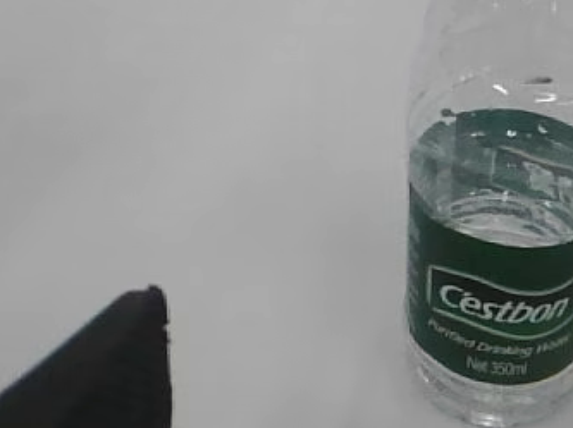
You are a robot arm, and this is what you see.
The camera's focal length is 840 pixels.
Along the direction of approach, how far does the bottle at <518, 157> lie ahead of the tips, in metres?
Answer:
0.080 metres.
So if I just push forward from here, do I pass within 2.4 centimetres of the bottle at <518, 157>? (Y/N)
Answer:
N
